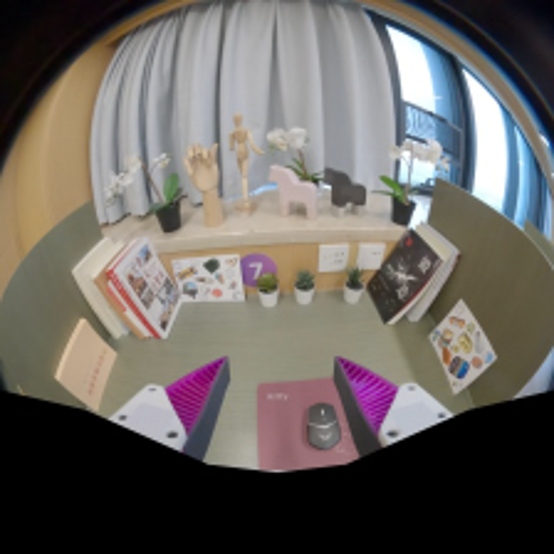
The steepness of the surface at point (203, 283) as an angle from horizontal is 80 degrees.
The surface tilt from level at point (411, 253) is 64 degrees.
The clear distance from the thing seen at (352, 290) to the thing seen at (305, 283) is 9.6 centimetres.
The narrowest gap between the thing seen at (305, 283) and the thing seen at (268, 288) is 5.4 centimetres.
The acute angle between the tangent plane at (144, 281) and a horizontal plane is 76 degrees.
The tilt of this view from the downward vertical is 53 degrees.
